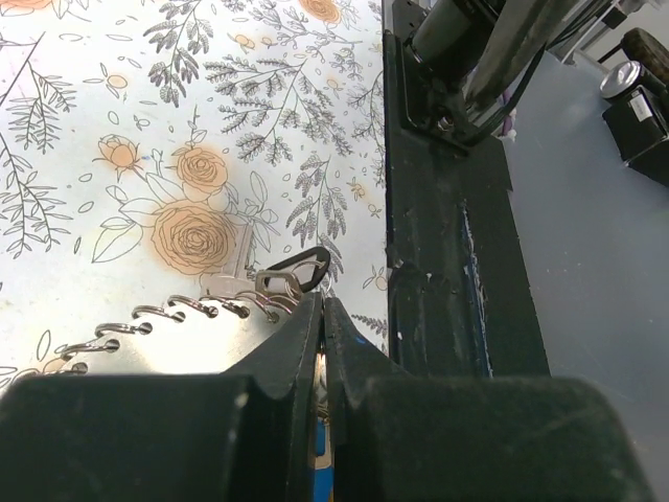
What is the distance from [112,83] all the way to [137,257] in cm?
10.2

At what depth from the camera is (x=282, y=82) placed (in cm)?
27.5

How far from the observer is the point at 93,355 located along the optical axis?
0.437ft

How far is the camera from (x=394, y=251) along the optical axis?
0.25m

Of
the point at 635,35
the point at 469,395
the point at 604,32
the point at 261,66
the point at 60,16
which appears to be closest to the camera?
the point at 469,395

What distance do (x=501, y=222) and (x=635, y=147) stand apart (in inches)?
13.25

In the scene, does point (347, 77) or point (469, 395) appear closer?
point (469, 395)

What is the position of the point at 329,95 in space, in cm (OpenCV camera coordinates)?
(0.3, -11.4, 29.3)

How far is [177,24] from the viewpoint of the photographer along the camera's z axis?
254 mm

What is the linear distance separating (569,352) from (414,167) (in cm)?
17.1

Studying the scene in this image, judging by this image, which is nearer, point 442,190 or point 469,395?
point 469,395

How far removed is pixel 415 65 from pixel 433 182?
0.12 m

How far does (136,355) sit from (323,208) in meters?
0.13

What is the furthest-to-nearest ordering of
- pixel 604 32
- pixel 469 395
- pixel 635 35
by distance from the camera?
pixel 635 35 → pixel 604 32 → pixel 469 395

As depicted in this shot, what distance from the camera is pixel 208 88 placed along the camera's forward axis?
241 millimetres

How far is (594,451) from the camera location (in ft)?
0.10

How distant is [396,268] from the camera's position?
0.24 meters

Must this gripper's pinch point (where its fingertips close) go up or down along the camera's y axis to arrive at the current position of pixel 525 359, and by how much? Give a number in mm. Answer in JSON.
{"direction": "down", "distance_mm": 48}

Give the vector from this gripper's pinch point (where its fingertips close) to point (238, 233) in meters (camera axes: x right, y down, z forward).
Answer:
(-0.042, -0.028, 0.055)

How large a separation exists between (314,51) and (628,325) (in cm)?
34.1

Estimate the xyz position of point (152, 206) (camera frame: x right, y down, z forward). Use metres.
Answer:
(-0.081, -0.022, 0.190)

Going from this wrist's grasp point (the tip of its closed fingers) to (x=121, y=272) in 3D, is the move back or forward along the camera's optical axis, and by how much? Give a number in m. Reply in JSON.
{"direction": "forward", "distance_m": 0.020}

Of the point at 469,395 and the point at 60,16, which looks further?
the point at 60,16

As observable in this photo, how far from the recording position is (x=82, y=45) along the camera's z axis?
0.21 m

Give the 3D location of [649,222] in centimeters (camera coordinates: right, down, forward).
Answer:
(37.3, -3.8, 46.7)

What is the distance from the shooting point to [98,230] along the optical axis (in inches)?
6.80

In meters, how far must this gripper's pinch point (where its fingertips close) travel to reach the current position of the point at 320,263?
0.02
